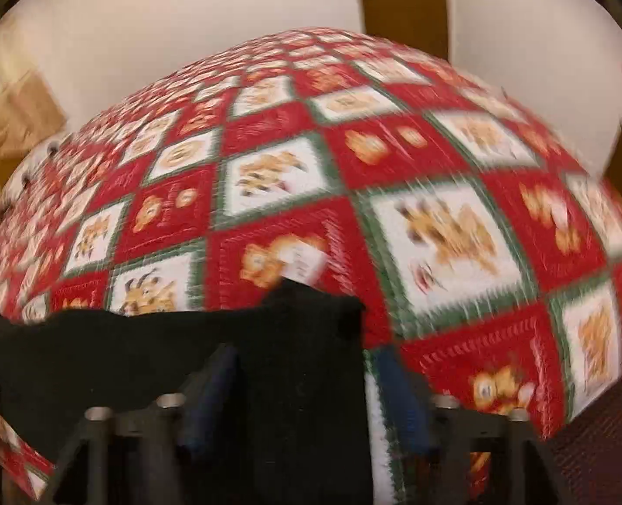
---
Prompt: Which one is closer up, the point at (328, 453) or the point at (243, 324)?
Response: The point at (328, 453)

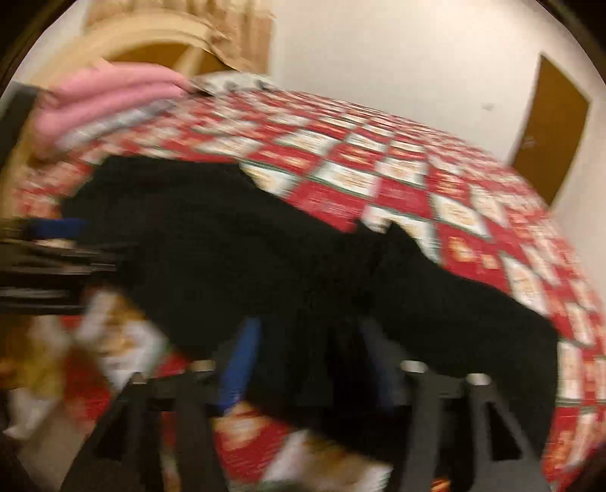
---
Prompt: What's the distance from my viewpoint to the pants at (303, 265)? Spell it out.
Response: One hundred sixty millimetres

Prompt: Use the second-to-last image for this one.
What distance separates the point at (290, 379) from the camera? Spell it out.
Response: Ninety-five millimetres

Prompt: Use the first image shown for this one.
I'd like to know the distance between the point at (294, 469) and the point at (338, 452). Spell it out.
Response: Seventeen millimetres

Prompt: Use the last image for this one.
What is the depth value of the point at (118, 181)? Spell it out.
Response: One hundred ninety-three millimetres

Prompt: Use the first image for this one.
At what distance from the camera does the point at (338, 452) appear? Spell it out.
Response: Seventy-six millimetres

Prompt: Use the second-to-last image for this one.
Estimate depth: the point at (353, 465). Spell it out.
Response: Seventy-three millimetres

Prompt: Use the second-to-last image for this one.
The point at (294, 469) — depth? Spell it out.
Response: Seventy-four millimetres

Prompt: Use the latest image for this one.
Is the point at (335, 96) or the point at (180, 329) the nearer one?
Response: The point at (180, 329)

